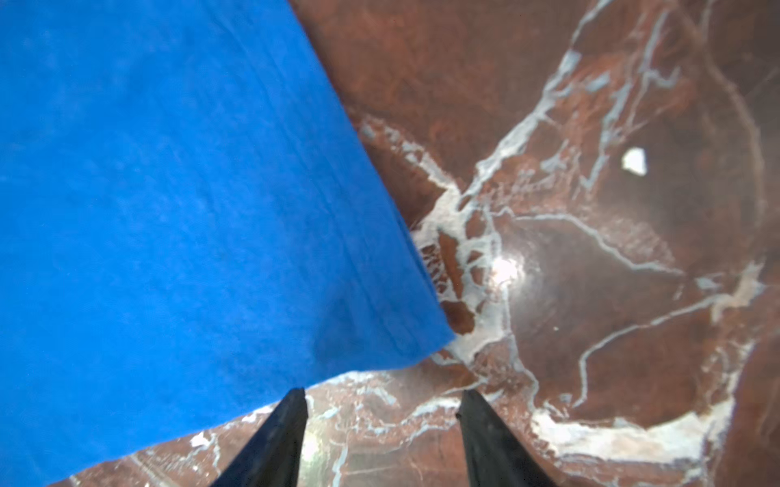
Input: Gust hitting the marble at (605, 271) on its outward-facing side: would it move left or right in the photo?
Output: Left
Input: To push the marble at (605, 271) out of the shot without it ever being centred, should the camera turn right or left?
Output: Left
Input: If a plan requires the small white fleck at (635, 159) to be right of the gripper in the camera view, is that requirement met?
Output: Yes
